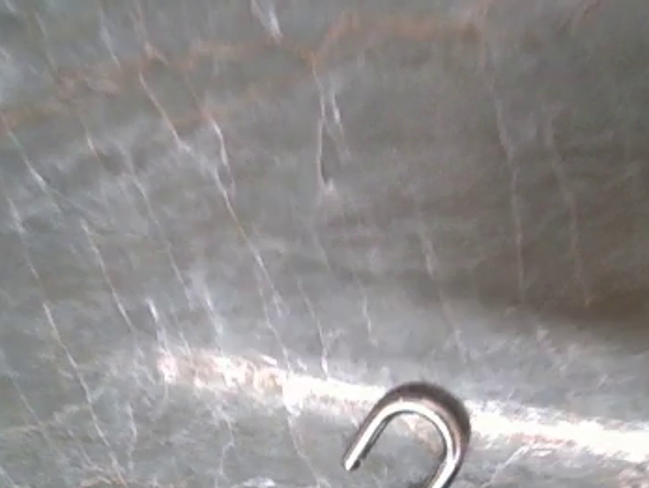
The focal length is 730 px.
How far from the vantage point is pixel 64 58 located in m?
0.154

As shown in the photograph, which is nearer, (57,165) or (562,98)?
(562,98)

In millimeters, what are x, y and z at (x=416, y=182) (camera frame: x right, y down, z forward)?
(17, -11, 134)

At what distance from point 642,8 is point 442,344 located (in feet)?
0.222

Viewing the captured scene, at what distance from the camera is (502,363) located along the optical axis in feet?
0.443

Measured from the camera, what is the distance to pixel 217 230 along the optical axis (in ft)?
0.492

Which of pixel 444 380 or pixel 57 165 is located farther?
pixel 57 165

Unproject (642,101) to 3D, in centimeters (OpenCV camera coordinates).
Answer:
(5.3, -2.4, 11.8)

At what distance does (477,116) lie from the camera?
0.128 m

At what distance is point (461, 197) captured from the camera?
5.19 inches

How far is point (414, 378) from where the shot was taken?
142mm

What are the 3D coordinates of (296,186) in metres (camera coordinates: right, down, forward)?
(-0.005, -0.011, 0.142)

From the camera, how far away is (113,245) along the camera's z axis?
6.27 inches

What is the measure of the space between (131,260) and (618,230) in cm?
9.8

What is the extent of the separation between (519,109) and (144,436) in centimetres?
10.8

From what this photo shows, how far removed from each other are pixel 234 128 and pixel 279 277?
3.0 cm

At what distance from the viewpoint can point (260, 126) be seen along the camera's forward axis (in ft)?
0.467

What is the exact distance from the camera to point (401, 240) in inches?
5.40

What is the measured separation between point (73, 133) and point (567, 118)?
9.8 cm

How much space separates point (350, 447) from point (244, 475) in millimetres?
27
